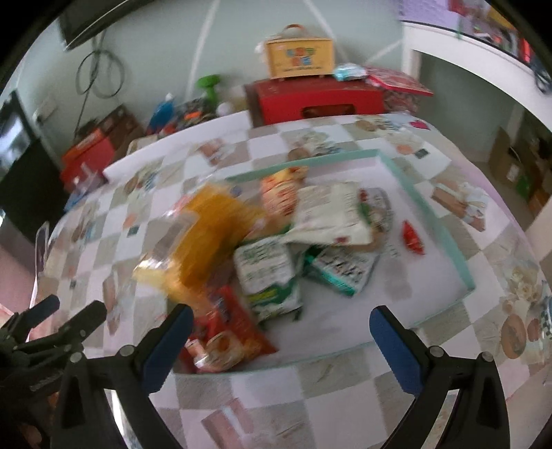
depth to pixel [313, 275]: 7.5 inches
distance between pixel [313, 275] and pixel [406, 342]: 4.9 inches
pixel [371, 340] distance from viewpoint: 6.4 inches
